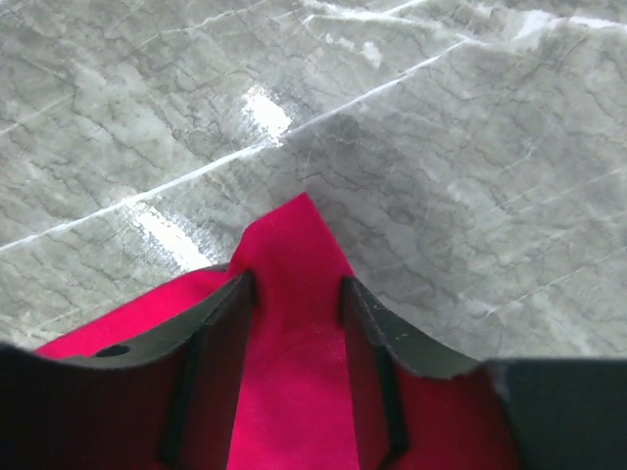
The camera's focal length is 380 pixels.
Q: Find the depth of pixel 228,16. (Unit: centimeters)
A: 13.2 centimeters
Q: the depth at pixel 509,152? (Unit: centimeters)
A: 14.1 centimeters
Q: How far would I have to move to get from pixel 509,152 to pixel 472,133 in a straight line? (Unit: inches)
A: 0.6 inches
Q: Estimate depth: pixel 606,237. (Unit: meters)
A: 0.147 meters
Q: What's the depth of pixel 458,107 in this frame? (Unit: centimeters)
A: 13.7 centimeters
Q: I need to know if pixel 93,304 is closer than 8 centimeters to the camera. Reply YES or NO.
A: NO
